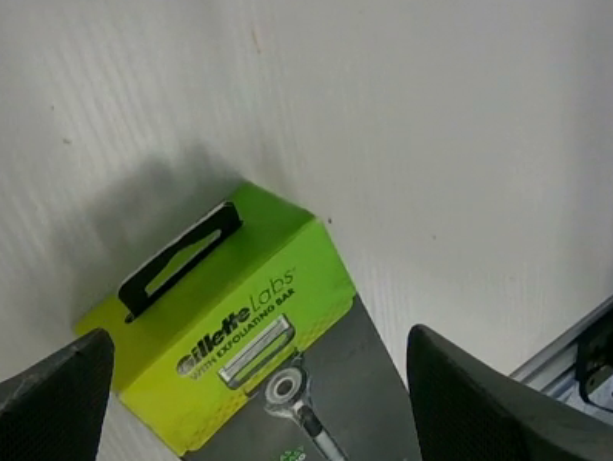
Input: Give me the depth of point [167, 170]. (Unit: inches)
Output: roughly 9.4 inches
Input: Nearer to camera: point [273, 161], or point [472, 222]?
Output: point [273, 161]
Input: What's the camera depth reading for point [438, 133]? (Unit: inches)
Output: roughly 12.9 inches
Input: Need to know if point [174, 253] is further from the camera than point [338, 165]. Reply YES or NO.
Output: NO
